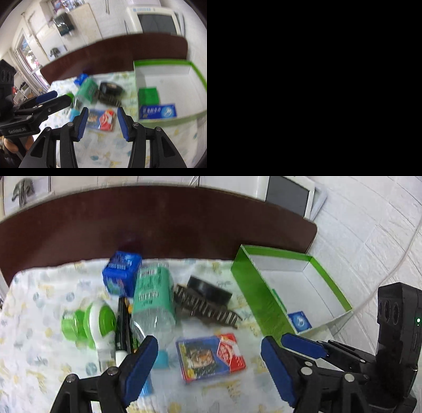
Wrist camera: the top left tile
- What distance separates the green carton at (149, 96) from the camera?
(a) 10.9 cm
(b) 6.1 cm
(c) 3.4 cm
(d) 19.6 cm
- d
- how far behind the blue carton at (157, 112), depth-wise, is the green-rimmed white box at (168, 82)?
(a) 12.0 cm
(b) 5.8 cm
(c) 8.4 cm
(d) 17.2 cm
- b
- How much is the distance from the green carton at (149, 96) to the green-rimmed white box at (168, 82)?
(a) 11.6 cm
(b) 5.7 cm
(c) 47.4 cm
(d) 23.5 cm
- a
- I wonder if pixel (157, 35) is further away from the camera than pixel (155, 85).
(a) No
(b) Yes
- a
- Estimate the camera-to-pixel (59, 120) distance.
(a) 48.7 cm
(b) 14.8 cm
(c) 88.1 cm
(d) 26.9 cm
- d
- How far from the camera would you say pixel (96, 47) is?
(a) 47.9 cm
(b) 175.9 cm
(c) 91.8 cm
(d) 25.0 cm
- d
